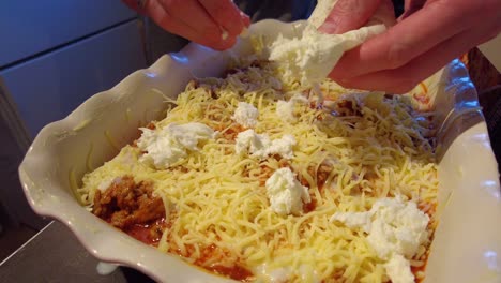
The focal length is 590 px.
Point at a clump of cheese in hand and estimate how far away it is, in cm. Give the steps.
Position in the image: (317, 51)
Endpoints: (270, 59), (384, 29)
Size in the image = √((384 − 270)² + (59 − 29)²) = 118 px
Physical size ≈ 7.5 cm
Depth = focal length × physical size ÷ size in the image = 590 × 7.5 ÷ 118 = 37.5 cm
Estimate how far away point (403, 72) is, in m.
0.370
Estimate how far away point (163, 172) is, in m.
0.377
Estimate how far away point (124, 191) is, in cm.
35.7
